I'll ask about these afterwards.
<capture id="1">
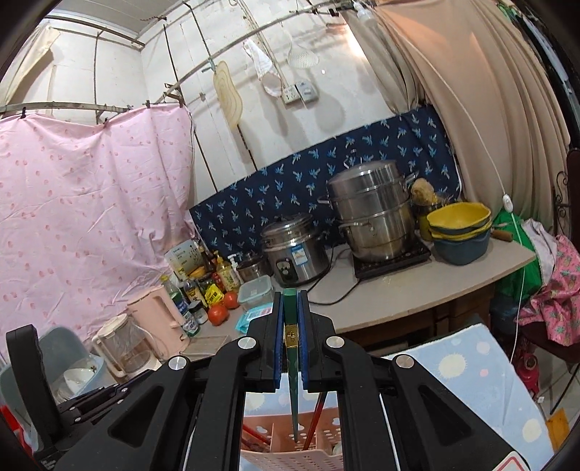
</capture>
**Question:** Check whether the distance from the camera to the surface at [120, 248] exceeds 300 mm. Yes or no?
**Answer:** yes

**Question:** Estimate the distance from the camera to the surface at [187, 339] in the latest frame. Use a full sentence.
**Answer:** The camera is separated from the surface at [187, 339] in the latest frame by 708 mm.

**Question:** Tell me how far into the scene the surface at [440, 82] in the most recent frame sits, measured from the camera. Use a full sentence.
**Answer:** Seen from the camera, the surface at [440, 82] in the most recent frame lies at a depth of 615 mm.

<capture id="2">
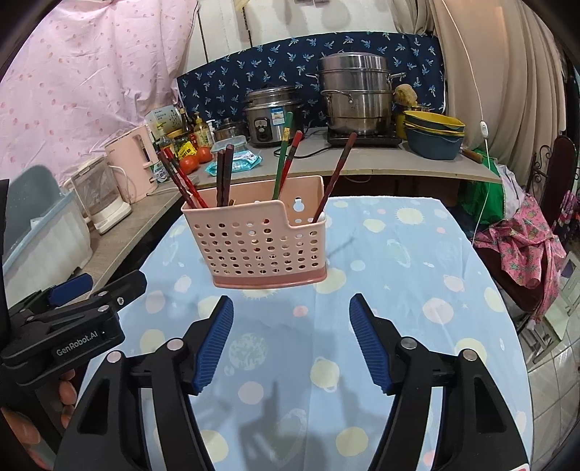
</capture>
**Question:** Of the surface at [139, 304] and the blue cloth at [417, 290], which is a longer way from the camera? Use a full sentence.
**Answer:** From the camera's viewpoint, the farther of the surface at [139, 304] and the blue cloth at [417, 290] is the surface at [139, 304].

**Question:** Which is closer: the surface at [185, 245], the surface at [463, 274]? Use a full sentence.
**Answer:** Checking the surface at [185, 245] against the surface at [463, 274], the one with less depth is the surface at [463, 274].

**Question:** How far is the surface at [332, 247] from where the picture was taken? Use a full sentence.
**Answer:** The distance from the camera to the surface at [332, 247] is 385 mm.

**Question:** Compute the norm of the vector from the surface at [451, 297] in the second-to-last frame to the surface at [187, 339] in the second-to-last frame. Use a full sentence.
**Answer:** The estimated distance from the surface at [187, 339] in the second-to-last frame to the surface at [451, 297] in the second-to-last frame is 865 mm.

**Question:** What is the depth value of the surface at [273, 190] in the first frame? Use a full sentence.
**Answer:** As far as I can tell, the surface at [273, 190] in the first frame is 1087 mm from the camera.

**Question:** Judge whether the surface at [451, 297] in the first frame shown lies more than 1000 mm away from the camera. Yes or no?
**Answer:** no

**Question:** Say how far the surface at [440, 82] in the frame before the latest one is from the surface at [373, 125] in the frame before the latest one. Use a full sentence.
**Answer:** The actual distance between the surface at [440, 82] in the frame before the latest one and the surface at [373, 125] in the frame before the latest one is close to 410 mm.

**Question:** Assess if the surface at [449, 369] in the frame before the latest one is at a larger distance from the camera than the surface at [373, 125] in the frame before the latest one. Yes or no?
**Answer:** no

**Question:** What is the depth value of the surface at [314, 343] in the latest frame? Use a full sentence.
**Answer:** The distance between the camera and the surface at [314, 343] in the latest frame comes out to 254 mm.

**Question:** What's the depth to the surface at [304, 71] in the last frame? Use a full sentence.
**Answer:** The surface at [304, 71] in the last frame lies at roughly 860 mm from the camera.

